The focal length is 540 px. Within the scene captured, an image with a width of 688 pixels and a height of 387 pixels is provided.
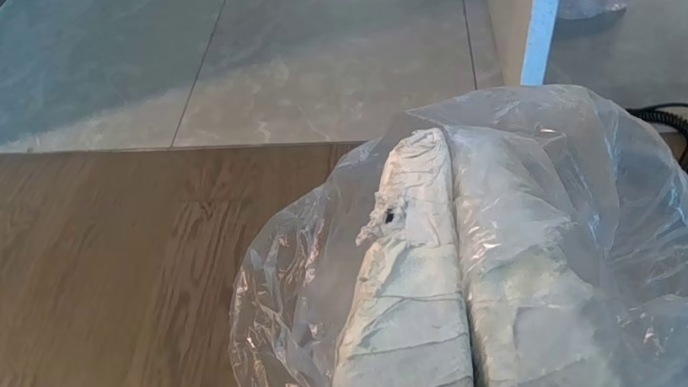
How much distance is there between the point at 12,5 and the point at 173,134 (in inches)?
29.61

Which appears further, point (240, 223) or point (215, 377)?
point (240, 223)

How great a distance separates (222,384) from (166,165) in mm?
456

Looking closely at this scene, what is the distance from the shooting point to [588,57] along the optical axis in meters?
1.131

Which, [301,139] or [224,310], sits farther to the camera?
[301,139]

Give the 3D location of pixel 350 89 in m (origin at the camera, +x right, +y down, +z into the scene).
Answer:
(0.014, -0.218, 1.138)

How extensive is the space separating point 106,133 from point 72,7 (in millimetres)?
540

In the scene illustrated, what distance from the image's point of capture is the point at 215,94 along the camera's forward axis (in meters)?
1.174

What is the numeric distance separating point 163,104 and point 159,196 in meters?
0.254

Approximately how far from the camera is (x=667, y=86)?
1.052m

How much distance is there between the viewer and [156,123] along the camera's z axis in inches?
44.65

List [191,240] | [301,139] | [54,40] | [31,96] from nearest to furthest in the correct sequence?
1. [191,240]
2. [301,139]
3. [31,96]
4. [54,40]

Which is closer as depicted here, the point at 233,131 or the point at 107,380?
the point at 107,380

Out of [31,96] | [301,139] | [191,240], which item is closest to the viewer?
[191,240]

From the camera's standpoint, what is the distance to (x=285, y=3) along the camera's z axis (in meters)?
1.376

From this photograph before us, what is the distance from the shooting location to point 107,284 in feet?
2.967

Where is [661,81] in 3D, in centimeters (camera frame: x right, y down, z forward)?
(66.3, -23.5, 106.1)

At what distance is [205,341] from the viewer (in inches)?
32.37

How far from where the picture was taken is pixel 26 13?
1.460 metres

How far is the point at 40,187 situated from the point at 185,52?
434mm

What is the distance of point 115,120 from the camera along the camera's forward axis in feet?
3.789

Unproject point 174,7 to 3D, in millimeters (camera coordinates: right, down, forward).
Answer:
(-427, -474, 1410)

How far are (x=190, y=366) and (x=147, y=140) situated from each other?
495 mm
